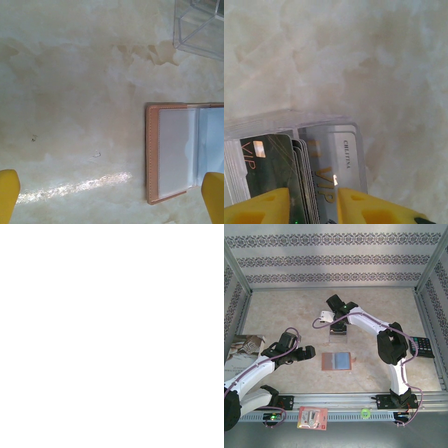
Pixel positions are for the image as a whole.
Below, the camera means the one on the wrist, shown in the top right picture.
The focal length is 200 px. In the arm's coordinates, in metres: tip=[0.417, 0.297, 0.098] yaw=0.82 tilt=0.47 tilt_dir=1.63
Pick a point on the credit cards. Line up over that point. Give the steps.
Credit cards: at (327, 151)
Spot straight below the gripper: (301, 180)
Offset right in the picture ≈ 0.018 m
Offset up in the picture ≈ 0.014 m
Picture right, in the arm's axes = (cos(yaw), sin(yaw)) = (cos(0.82), sin(0.82)) = (0.682, 0.731)
Picture up, in the arm's axes = (-sin(yaw), cos(yaw)) = (-0.731, 0.682)
Move = offset right * picture right + offset up * picture up = 0.018 * (0.682, 0.731) + 0.014 * (-0.731, 0.682) = (0.002, 0.023) m
Goal = tip + move = (0.417, 0.297) + (0.002, 0.023) = (0.419, 0.320) m
Length of the move = sqrt(0.002^2 + 0.023^2) = 0.023 m
Lined up before moving (within 0.02 m)? 0.023 >= 0.02, so no
